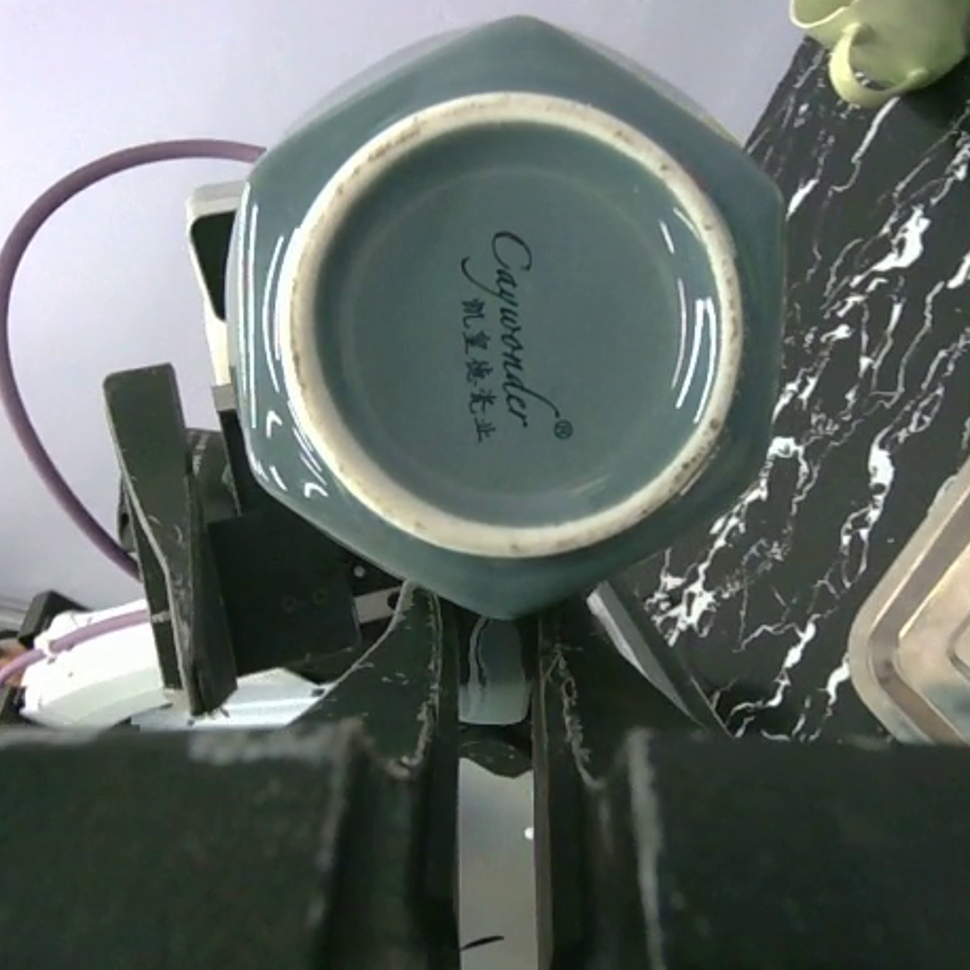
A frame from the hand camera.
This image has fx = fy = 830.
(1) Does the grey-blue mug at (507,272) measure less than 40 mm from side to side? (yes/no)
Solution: No
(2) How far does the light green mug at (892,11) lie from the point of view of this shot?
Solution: Roughly 462 mm
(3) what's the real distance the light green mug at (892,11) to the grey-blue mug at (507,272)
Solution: Roughly 496 mm
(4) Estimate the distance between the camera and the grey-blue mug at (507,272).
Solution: Roughly 83 mm
